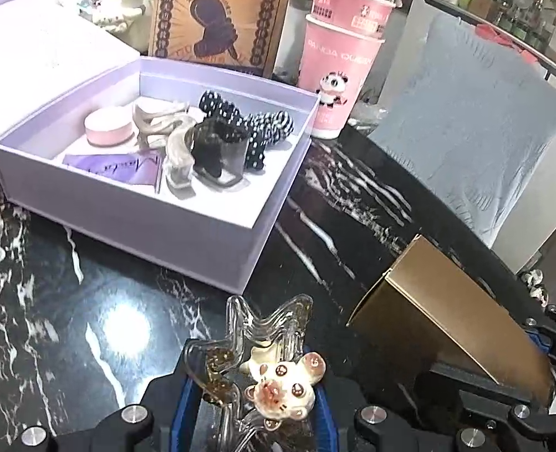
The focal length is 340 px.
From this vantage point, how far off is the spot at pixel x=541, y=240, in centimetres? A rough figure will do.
126 cm from the camera.
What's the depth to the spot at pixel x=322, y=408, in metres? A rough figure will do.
Depth: 0.08 m.
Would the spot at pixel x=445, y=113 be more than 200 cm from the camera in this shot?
nope
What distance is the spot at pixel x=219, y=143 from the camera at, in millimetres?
It's about 256 mm away.
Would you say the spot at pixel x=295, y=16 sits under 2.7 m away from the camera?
yep
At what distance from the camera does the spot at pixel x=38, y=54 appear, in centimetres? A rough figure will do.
Roughly 26 cm.
